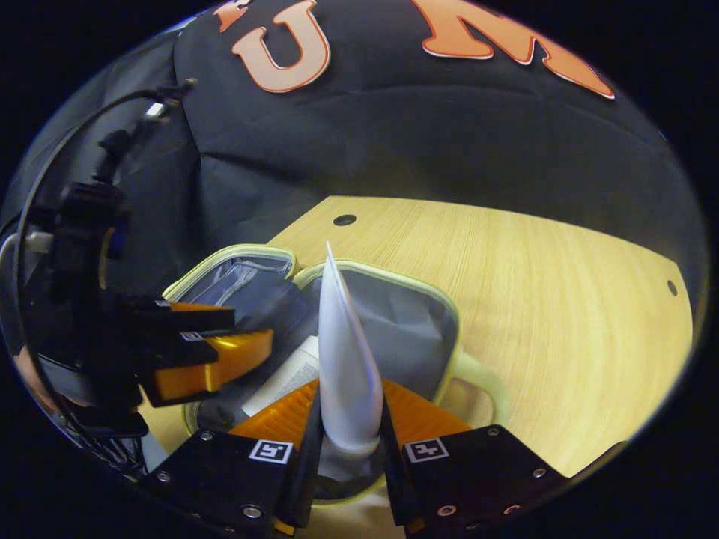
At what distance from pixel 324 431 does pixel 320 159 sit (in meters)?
0.62

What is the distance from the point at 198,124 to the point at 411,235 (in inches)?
30.54

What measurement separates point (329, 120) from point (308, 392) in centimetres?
56.7

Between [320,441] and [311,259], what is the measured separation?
0.40 metres

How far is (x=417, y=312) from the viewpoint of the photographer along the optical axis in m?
0.27

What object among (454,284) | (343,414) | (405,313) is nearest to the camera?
(343,414)

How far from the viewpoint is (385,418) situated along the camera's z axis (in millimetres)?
92

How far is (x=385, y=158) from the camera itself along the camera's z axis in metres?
0.49

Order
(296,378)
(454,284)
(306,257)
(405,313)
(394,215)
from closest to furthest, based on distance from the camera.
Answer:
1. (296,378)
2. (405,313)
3. (454,284)
4. (306,257)
5. (394,215)

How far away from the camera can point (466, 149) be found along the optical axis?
1.260ft

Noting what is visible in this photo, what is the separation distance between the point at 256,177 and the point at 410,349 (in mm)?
698

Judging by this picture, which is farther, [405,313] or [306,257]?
[306,257]

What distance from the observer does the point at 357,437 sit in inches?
3.46

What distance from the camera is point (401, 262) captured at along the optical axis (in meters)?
0.41

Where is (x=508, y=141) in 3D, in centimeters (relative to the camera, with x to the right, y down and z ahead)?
(27.8, -26.7, 32.1)

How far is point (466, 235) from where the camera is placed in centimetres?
43.5

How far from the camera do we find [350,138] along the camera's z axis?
474 millimetres

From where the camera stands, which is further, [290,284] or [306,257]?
[306,257]

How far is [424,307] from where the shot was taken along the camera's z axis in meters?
0.26

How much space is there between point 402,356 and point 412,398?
143mm

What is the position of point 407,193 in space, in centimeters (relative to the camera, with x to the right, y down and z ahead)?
(11.7, -20.9, 55.4)

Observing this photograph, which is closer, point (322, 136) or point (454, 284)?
point (454, 284)

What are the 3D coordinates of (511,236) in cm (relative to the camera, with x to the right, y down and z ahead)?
(30.2, -7.6, 40.9)
